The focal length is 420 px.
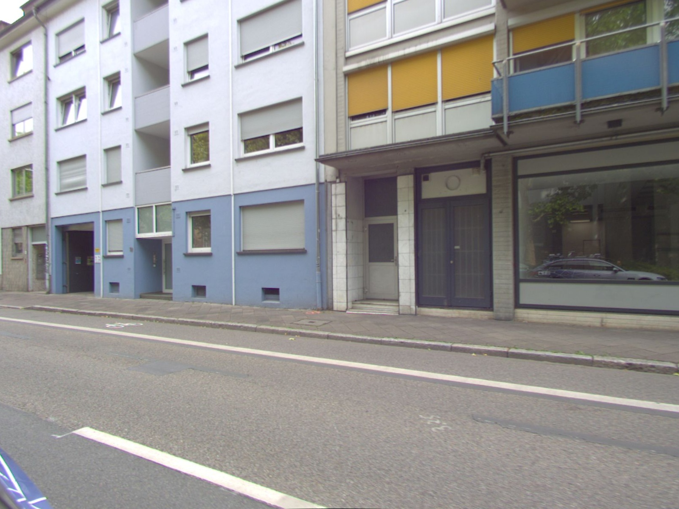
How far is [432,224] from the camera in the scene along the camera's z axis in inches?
385

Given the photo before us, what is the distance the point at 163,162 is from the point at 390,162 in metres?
10.7

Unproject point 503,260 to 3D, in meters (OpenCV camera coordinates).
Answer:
(3.44, 0.12, 8.88)

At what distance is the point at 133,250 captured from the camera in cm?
1572

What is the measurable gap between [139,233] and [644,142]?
50.9 feet

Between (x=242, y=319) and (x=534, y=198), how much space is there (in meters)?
8.22

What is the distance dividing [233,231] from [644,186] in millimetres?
12444

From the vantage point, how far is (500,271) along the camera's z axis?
8882mm

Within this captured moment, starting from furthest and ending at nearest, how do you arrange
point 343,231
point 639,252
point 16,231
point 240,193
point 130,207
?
point 16,231 > point 639,252 > point 130,207 > point 240,193 > point 343,231

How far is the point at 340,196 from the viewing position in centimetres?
1091

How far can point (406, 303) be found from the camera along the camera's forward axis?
9960 millimetres

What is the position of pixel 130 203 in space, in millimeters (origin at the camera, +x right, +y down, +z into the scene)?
(-7732, -1853, 15703)

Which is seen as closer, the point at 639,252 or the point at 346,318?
the point at 346,318

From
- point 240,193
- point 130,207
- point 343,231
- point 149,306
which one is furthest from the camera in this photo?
point 130,207

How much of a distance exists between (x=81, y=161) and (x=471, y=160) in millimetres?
16264

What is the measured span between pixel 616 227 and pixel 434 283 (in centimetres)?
1460

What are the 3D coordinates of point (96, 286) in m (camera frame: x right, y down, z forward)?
(-9.75, 1.23, 16.98)

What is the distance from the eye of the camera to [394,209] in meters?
11.1

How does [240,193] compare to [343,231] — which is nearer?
[343,231]

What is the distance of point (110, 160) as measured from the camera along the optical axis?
16731mm

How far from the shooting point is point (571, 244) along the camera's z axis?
2566cm

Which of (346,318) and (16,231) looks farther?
(16,231)

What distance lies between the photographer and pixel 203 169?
1362 cm
